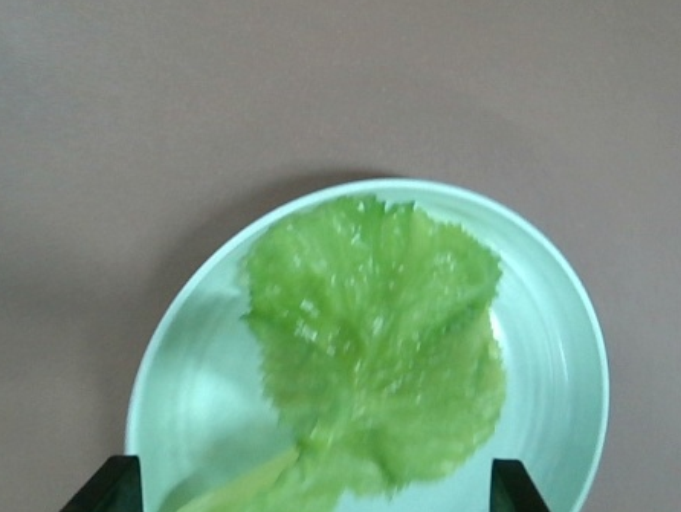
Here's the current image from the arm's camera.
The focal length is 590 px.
Prompt: Compute the depth of the spot at pixel (551, 158) in camera coordinates. Report lengths in centimeters.
Response: Roughly 26.0 cm.

Prompt: What's the range from the camera to the lettuce @ (373, 352)? Report lengths in centimeters.
Response: Roughly 23.4 cm.

Prompt: Give the depth of the spot at pixel (196, 242) relative to the camera. Report lengths in centimeters.
Response: Roughly 23.0 cm.

